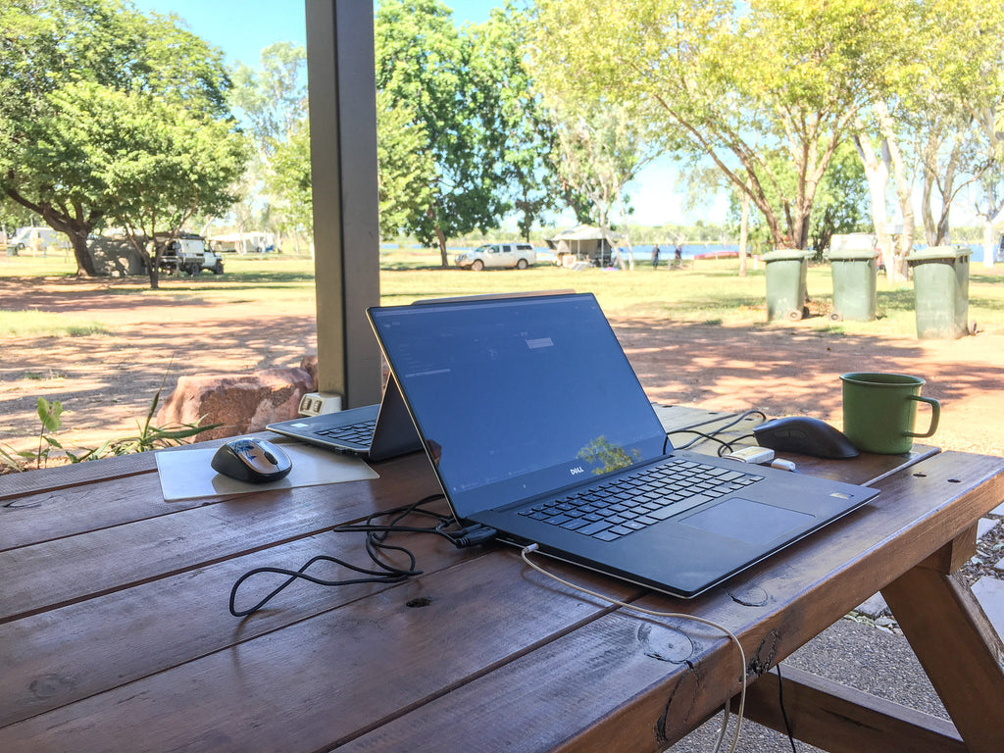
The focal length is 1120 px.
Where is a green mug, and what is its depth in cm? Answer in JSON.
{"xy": [883, 412], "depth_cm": 107.7}
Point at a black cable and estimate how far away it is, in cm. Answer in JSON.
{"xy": [372, 550], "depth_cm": 83.5}
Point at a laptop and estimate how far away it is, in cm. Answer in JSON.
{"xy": [584, 447], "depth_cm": 97.9}
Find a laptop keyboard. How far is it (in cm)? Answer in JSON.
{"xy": [639, 498], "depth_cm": 91.1}
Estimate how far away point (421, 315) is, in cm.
94.9
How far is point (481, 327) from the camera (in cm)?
97.6
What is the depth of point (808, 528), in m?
0.848
